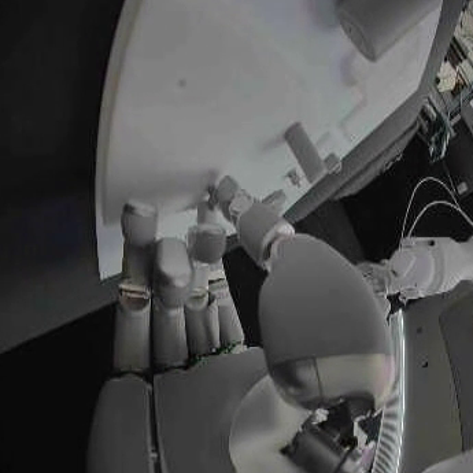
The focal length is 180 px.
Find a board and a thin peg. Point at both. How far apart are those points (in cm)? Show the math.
Board: pixel (225, 52), depth: about 6.0 cm
Thin peg: pixel (300, 143), depth: about 12.4 cm
Gap across the image: about 4.9 cm
Depth gap = 12.4 - 6.0 = 6.4 cm
Total distance = sqrt(gap across the image^2 + depth gap^2) = sqrt(4.9^2 + 6.4^2) = 8.1 cm
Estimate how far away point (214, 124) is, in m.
0.090
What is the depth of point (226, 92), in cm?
7.8
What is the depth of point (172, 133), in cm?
7.8
